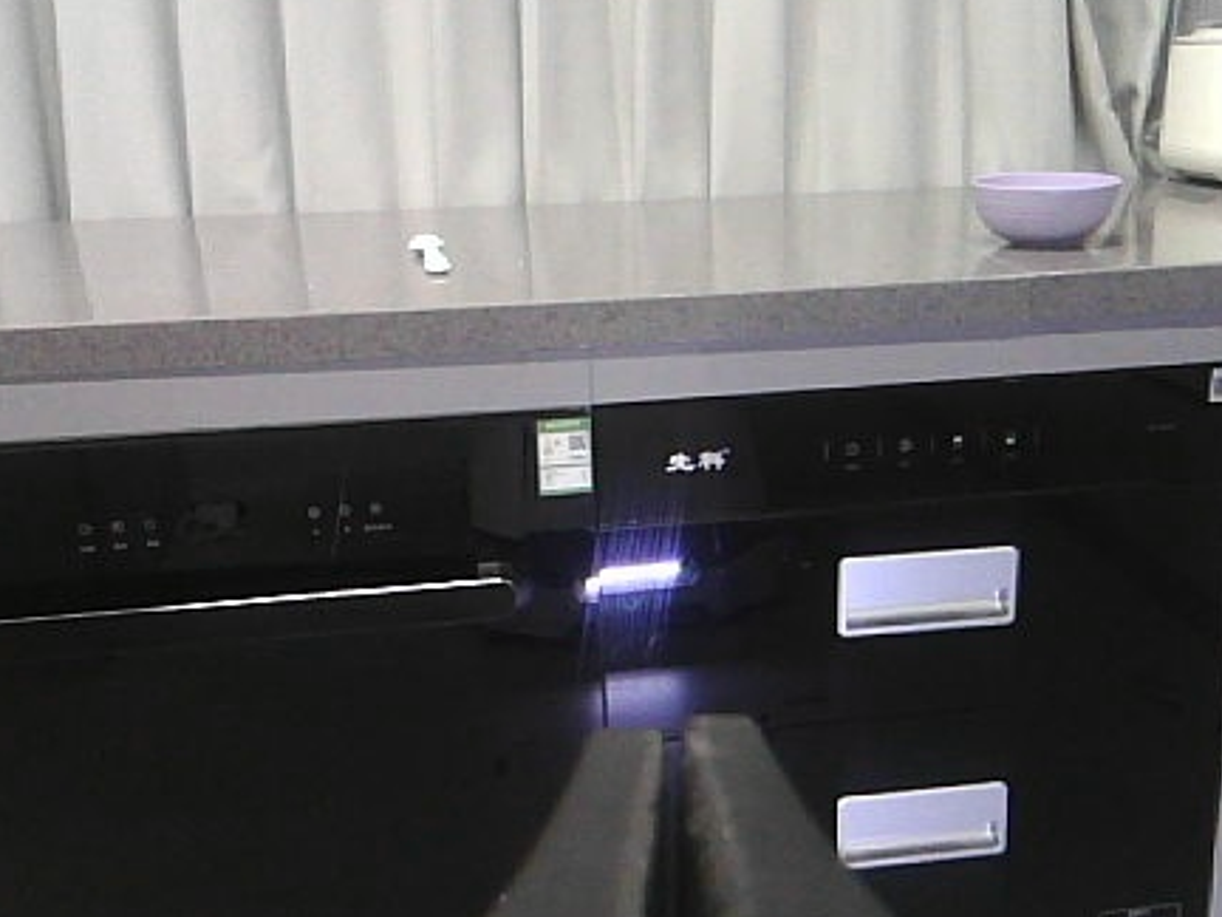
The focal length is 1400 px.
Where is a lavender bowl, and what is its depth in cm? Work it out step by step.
Position in the image: (1042, 210)
Edges: (977, 210), (1110, 210)
Apparent span = 1110 - 977 = 133 px
True span: about 11.4 cm
Depth = focal length * true span / apparent span = 1400 * 11.4 / 133 = 120.0 cm
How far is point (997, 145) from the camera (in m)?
1.765
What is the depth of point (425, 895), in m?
1.238
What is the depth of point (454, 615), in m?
1.140
